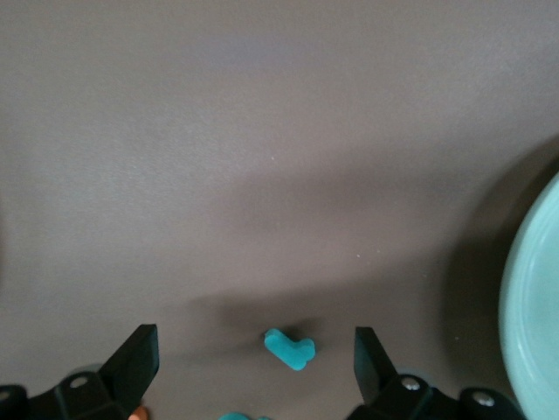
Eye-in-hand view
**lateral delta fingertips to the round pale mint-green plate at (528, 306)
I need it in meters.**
Should be 0.133 meters right.

